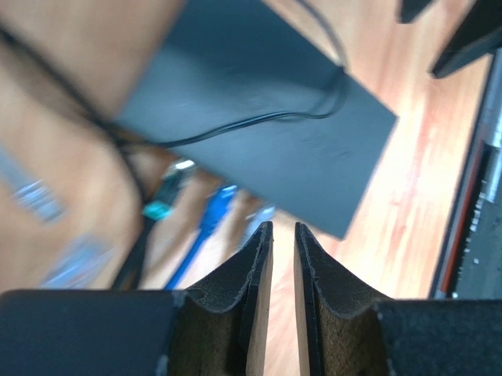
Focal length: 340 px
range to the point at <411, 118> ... 27.5 centimeters.
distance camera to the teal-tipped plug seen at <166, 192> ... 19.5 centimeters.
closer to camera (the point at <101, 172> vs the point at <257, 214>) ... The point at <101, 172>.
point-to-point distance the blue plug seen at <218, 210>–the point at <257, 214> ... 3.1 centimeters.
